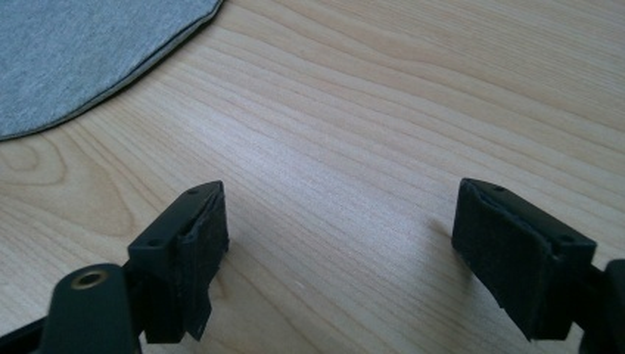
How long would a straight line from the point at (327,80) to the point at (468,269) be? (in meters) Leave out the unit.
0.093
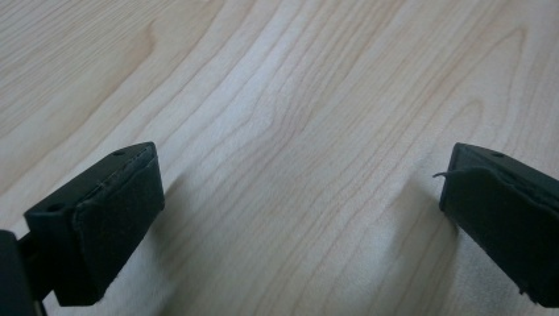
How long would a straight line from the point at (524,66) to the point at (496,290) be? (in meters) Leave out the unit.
0.106
